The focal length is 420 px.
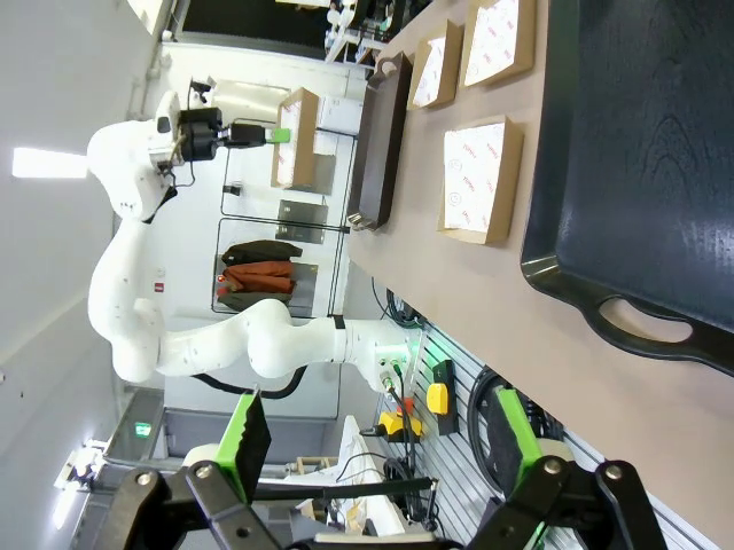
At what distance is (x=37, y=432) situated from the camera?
2.048m

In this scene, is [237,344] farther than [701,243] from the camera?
Yes

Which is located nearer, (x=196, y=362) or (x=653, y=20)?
(x=653, y=20)

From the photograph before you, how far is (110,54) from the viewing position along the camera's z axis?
101.45 inches

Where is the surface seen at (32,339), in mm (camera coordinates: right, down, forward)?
(-2192, 364, 2071)

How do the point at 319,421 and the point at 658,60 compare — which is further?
the point at 319,421

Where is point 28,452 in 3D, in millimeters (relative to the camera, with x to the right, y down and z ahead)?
(-2215, 1095, 1886)

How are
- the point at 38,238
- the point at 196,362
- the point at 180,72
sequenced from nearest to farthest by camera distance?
the point at 196,362, the point at 38,238, the point at 180,72

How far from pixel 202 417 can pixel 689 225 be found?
5040 mm

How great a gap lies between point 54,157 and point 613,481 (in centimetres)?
310.9

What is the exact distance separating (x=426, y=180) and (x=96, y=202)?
133.31 inches

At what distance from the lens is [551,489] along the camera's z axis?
0.080 metres

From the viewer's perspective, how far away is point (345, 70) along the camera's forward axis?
13.753 feet

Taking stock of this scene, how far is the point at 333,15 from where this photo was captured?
2.746 meters

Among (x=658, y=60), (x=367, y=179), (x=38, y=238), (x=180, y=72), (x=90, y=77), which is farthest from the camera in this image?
(x=180, y=72)

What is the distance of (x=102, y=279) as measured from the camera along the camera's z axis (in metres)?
0.675

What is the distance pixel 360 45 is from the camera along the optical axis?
2919mm

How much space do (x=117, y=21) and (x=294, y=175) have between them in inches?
132.83

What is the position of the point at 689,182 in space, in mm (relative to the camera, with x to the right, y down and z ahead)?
(220, -69, 218)

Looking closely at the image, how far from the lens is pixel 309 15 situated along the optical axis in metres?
4.050

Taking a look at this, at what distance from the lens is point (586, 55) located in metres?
0.310

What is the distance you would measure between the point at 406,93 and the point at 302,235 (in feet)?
11.910

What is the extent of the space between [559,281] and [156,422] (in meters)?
4.795
